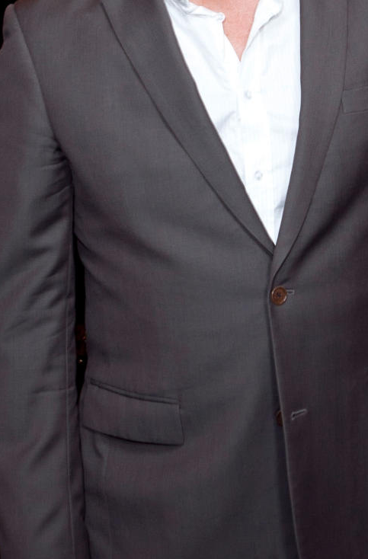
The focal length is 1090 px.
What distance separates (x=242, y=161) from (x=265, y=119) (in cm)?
6

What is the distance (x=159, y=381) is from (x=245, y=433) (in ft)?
0.39

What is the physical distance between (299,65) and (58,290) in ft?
1.32

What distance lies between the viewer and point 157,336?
1.28m

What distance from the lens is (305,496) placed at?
131 centimetres

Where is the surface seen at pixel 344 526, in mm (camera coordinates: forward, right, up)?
(1352, 196, -300)

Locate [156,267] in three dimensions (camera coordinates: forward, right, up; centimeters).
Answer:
(126, -3, 1)

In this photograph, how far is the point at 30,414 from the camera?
52.1 inches

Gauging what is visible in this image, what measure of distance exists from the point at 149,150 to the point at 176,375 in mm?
267

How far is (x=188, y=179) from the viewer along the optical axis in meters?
1.24

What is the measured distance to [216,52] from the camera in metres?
1.30

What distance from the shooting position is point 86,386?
1374mm

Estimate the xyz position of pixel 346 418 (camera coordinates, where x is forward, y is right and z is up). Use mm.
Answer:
(1330, 196, -167)

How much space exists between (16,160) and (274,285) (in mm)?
338

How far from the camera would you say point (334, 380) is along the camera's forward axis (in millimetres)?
1308

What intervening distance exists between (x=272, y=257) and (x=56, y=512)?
0.40 meters

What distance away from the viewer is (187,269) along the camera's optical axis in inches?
49.4

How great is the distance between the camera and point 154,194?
4.08 feet
